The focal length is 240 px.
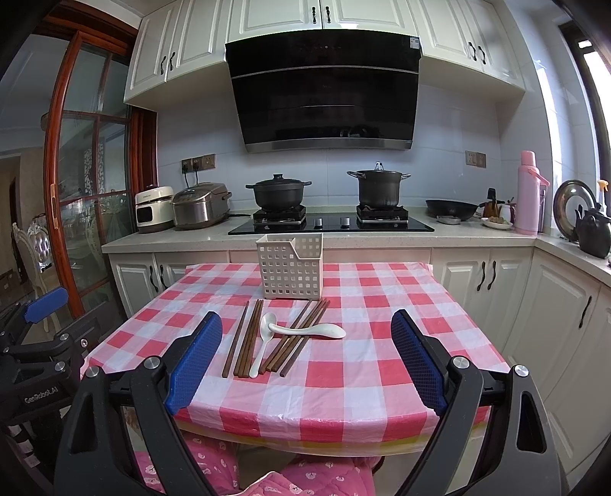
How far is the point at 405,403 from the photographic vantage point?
25.1cm

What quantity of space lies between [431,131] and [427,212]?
502 millimetres

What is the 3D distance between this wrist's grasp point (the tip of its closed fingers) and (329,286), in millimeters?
501

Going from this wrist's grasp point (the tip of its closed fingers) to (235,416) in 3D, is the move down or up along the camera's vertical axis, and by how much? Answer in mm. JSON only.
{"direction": "down", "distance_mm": 186}

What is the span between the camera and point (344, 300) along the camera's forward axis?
1.785 ft

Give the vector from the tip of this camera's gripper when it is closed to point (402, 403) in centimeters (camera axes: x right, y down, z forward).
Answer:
(12.7, 16.7, 12.3)

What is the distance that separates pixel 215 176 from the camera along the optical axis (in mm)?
1322

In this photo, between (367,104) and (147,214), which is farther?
(147,214)

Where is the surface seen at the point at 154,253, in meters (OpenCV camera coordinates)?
(-0.661, 0.004, 0.865)

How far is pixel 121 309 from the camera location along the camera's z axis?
1196 millimetres

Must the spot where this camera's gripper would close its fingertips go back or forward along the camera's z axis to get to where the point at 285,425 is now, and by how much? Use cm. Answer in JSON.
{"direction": "forward", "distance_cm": 11.5}

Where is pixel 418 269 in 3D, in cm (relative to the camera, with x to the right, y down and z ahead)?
(35.7, 5.4, 69.9)

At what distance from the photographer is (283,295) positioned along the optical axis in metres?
0.56

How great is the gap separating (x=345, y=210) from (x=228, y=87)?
101.6cm

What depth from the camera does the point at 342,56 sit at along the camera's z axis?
2.532 feet

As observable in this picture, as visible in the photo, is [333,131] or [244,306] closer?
[244,306]

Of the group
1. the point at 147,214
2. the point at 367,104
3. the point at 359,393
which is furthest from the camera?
the point at 147,214

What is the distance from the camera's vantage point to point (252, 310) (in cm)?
51.6

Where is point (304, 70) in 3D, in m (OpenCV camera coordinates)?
(-0.012, -0.829, 0.840)

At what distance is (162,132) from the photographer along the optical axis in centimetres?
125.3

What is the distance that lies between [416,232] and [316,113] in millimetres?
732

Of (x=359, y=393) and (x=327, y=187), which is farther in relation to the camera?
(x=327, y=187)

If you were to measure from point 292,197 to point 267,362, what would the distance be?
30.02 inches

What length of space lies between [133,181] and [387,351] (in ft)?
5.51

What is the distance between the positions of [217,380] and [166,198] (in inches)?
44.28

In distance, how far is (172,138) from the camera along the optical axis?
4.141 feet

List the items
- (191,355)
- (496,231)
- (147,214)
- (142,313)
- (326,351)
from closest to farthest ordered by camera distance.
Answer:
1. (191,355)
2. (326,351)
3. (142,313)
4. (496,231)
5. (147,214)
